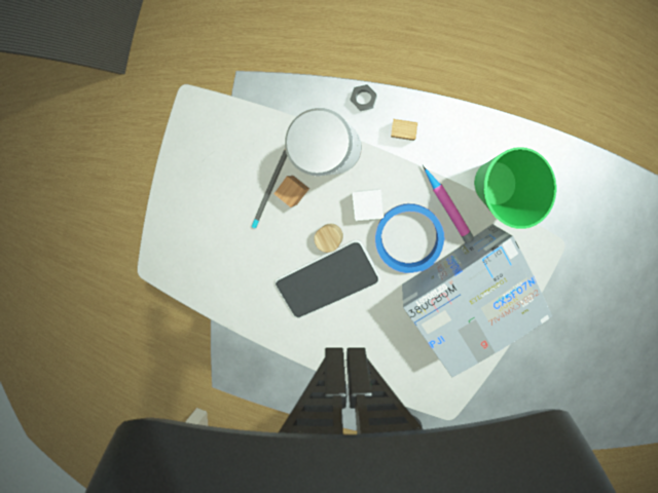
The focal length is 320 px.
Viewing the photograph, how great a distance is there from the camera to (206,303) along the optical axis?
532 mm

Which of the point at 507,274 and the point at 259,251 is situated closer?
the point at 507,274

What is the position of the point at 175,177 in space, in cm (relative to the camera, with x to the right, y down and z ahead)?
(-25.6, -11.6, 48.6)

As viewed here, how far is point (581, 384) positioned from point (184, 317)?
4.803 ft

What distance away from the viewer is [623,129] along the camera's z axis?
0.802 metres

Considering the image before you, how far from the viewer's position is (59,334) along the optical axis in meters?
1.689

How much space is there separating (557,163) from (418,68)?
0.737 metres

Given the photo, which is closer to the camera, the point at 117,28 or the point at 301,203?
the point at 301,203

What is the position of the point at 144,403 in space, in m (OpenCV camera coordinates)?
(-1.150, 0.977, 1.613)

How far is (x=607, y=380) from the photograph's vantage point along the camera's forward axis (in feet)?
1.377

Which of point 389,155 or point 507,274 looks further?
point 389,155

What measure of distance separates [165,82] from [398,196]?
1205 mm

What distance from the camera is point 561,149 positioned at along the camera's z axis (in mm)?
362

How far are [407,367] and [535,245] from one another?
275 millimetres

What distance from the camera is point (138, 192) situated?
4.101 feet

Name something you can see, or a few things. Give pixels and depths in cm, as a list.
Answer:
- cup (517,187): 38.0 cm
- box (475,300): 35.5 cm
- can (322,143): 32.3 cm
- block (368,203): 40.3 cm
- cylinder (328,237): 43.0 cm
- marker (449,207): 40.2 cm

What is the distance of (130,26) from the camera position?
1.026 meters

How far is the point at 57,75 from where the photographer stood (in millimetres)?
1210
